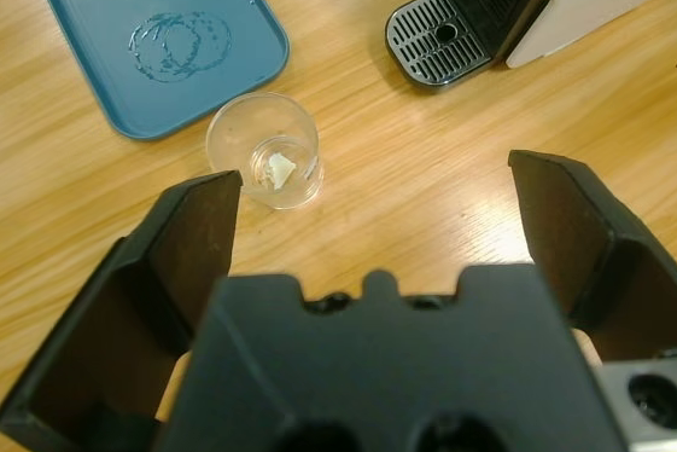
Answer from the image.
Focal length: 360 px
the blue tray seen at (173, 33) depth (from camera) (m) ... 0.331
Euclidean the slotted metal grate seen at (432, 42)–the blue tray seen at (173, 33) (m) ... 0.239
the slotted metal grate seen at (432, 42) camera depth (m) ... 0.319
the slotted metal grate seen at (432, 42) - width (m) ... 0.074
